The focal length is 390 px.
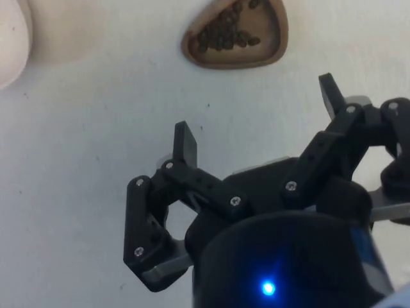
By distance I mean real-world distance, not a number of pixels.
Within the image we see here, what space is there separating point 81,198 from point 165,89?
192 mm

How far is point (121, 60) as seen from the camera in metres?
0.384

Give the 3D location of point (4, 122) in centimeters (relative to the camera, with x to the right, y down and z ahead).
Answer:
(-21.8, -4.2, 42.6)

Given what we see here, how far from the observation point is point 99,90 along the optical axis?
1.322 ft

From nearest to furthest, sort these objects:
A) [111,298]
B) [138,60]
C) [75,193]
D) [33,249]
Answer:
1. [138,60]
2. [75,193]
3. [33,249]
4. [111,298]

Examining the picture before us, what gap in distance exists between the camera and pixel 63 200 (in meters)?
0.499

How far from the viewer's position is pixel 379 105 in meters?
0.416

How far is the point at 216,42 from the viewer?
0.365 metres

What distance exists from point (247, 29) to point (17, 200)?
352mm

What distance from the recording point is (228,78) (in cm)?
39.5

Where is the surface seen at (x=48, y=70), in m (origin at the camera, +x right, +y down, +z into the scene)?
(-0.156, -0.090, 0.389)

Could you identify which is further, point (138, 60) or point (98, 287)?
point (98, 287)

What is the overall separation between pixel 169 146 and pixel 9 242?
0.932 feet

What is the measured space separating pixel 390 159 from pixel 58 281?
504 millimetres

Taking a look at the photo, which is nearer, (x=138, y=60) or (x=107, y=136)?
(x=138, y=60)

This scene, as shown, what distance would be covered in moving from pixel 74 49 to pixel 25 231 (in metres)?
0.282

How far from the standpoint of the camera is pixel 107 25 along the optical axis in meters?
0.362

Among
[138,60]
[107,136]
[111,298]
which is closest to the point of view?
[138,60]

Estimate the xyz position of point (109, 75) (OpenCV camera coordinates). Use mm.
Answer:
(-97, -86, 393)

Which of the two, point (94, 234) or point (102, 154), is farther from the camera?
point (94, 234)

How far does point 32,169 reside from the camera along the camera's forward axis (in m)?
0.467

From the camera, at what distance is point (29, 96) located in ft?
1.335

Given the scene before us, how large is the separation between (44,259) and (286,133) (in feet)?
1.286
